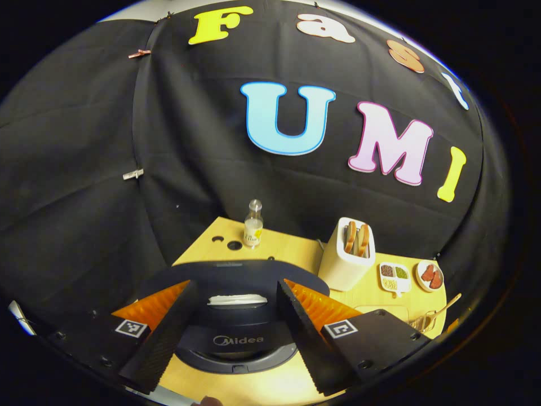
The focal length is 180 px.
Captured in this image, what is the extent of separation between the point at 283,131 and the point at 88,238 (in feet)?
3.040

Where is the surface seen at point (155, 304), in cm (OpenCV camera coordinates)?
(-7.6, 8.1, 8.7)

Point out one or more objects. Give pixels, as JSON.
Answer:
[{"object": "dark rice cooker lid", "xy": [235, 324]}]

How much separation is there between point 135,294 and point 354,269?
1128 millimetres

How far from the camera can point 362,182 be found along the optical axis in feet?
2.025

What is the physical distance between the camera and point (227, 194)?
718 millimetres

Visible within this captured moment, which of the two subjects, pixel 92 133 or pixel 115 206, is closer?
pixel 92 133

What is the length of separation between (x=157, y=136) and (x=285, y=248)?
0.750 m

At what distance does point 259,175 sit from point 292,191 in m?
0.143

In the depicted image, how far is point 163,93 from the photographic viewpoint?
52.2 cm

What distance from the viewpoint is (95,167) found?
436 mm

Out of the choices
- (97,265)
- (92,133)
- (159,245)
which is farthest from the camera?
(159,245)

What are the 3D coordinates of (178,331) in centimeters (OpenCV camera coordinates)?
(-5.4, 9.6, 7.6)

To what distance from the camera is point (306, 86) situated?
1.598 feet

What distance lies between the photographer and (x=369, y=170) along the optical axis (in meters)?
0.590

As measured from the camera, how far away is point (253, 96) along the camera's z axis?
537 millimetres

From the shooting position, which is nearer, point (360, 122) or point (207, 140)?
point (360, 122)

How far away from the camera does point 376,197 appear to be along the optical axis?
0.629m
